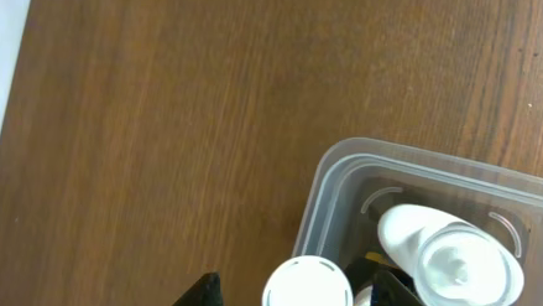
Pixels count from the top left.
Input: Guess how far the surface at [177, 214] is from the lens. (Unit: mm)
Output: 320 millimetres
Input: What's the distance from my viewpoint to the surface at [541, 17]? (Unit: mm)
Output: 243 millimetres
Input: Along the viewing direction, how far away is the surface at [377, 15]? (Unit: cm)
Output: 27.8 centimetres
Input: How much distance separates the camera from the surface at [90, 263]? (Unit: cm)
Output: 34.4 centimetres
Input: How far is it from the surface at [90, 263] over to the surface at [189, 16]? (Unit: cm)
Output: 21.9 centimetres
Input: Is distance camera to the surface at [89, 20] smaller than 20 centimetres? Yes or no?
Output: No
